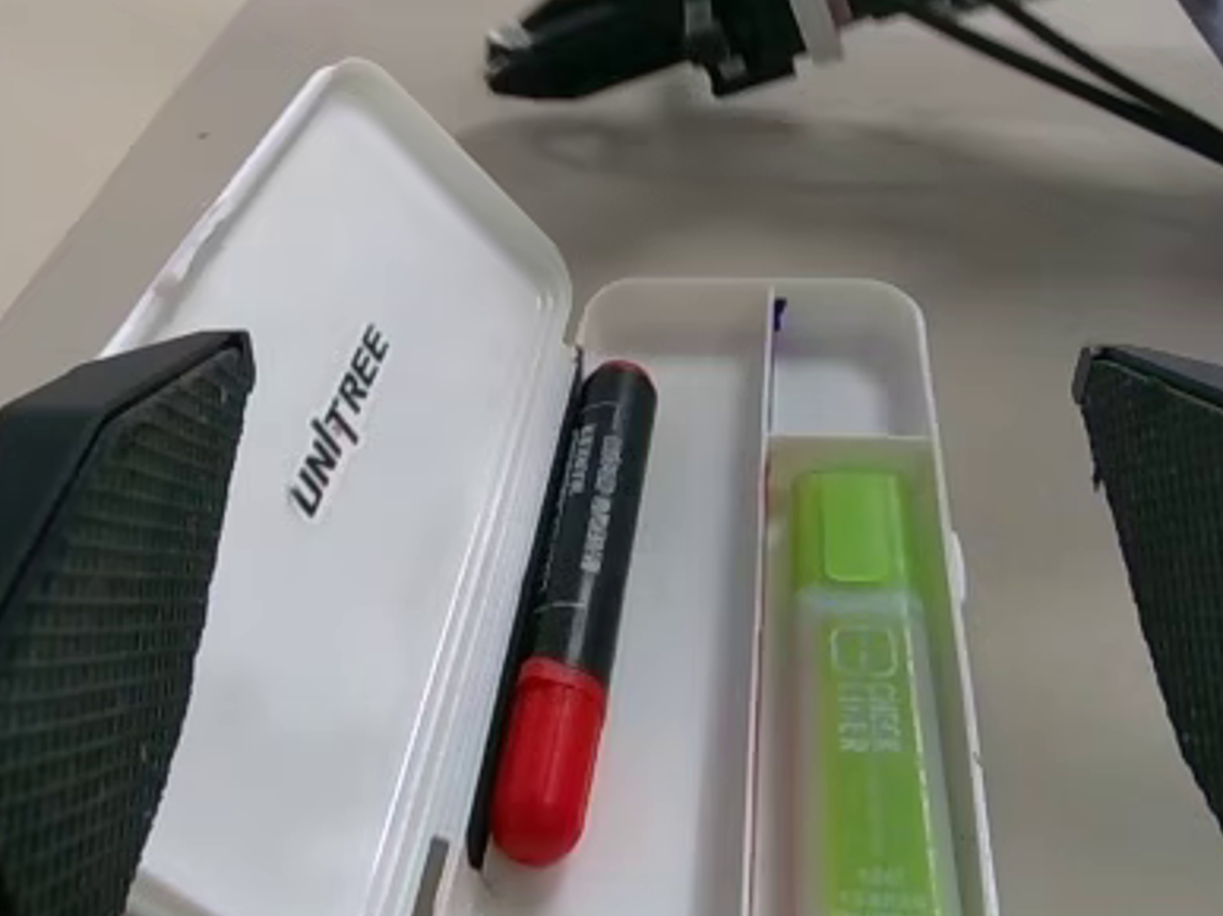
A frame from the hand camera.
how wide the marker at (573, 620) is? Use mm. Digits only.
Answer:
16
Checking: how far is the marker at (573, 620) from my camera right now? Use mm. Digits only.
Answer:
232
